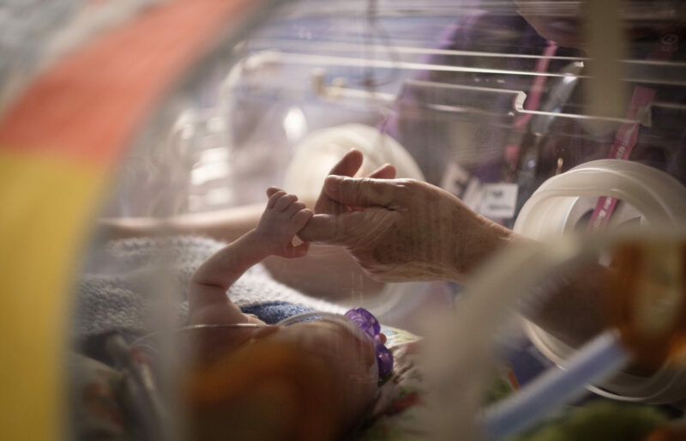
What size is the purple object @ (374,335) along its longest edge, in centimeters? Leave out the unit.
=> 4.8
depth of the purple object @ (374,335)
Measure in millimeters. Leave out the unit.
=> 620
